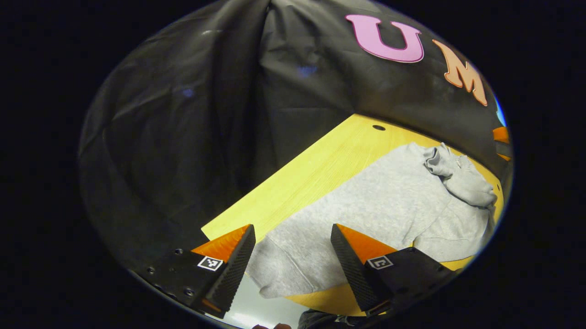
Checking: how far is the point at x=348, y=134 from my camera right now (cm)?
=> 41.3 cm
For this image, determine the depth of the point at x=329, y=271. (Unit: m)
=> 0.114 m
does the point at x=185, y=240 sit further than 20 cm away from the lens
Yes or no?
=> yes
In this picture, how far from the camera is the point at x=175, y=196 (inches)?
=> 13.5 in
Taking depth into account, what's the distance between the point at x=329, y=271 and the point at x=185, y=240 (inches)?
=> 23.2 in
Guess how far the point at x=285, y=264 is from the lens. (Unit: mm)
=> 123 mm
